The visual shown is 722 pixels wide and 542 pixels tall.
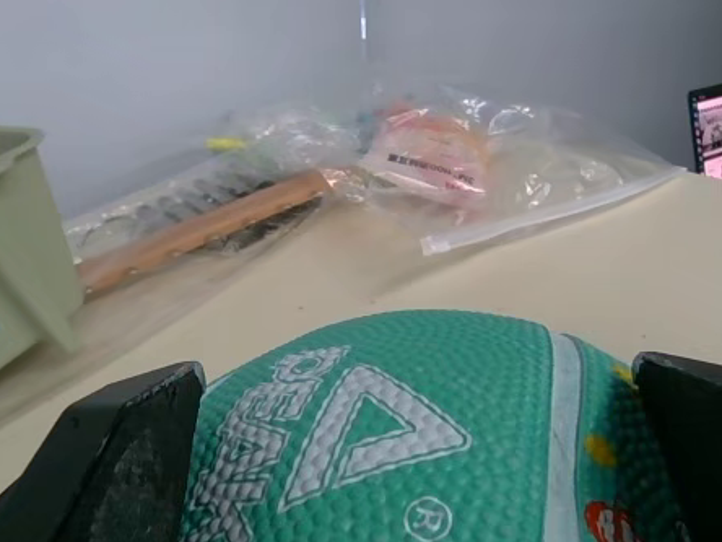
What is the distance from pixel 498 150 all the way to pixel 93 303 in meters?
0.38

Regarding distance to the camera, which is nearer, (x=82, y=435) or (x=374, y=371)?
(x=82, y=435)

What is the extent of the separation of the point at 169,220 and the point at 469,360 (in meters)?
0.46

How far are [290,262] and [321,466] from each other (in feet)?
1.26

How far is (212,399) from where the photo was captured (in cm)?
10.7

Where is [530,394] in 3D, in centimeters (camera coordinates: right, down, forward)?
(2.4, 1.8, 9.1)

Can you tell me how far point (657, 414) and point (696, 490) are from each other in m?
0.01

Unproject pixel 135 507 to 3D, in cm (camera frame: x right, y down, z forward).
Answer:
(-2.6, 2.7, 7.2)

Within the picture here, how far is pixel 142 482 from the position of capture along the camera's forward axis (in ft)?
0.24

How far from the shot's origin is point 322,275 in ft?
1.45

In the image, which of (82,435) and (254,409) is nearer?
(82,435)

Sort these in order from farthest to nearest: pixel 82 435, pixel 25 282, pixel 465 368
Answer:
pixel 25 282
pixel 465 368
pixel 82 435

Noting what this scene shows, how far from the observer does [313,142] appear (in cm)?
60.0

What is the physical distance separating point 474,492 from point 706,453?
30 mm

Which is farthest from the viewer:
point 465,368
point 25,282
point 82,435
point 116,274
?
point 116,274

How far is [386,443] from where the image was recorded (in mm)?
82

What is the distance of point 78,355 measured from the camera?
0.37 metres

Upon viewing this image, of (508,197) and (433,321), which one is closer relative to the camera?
(433,321)

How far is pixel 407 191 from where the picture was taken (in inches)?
21.01

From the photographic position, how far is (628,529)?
77 mm

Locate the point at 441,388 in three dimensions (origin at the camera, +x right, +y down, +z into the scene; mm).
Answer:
(12, 17, 92)

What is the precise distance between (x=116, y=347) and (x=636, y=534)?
1.137 feet

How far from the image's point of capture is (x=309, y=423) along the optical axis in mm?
89
